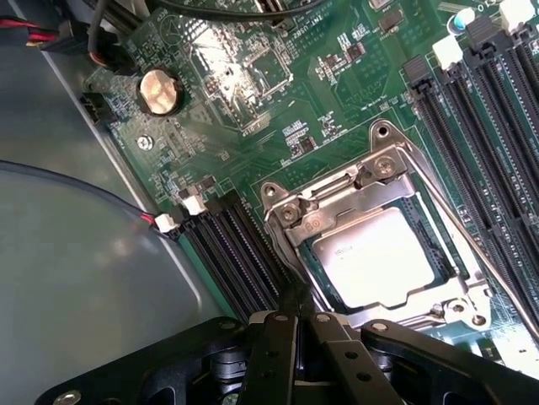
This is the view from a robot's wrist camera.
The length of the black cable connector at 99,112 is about 0.7 in.
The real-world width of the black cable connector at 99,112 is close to 0.4 in.
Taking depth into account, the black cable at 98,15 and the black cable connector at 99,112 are 1.9 in apart.
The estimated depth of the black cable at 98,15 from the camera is 5.0 in.
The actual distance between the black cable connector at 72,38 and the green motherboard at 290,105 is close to 3.6 in.
